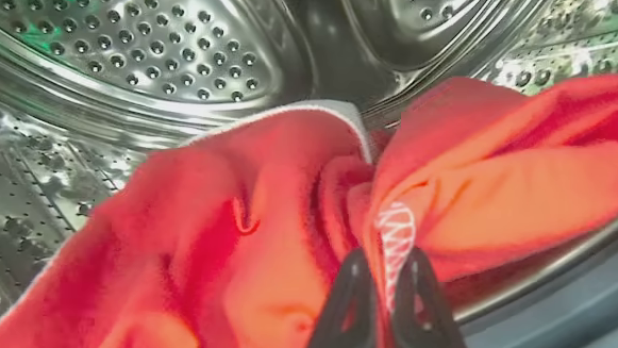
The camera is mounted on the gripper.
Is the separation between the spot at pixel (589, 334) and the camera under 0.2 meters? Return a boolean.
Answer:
True
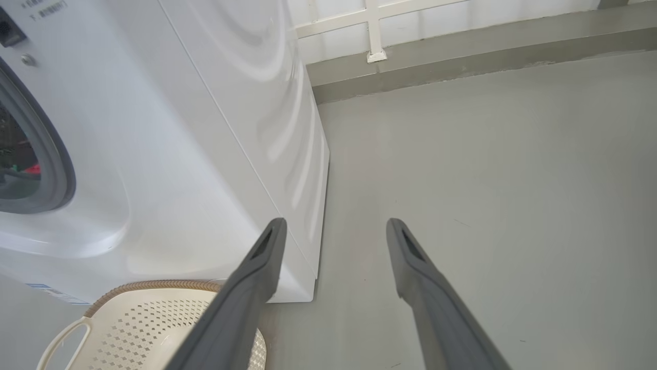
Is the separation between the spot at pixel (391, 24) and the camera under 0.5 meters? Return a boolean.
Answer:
False
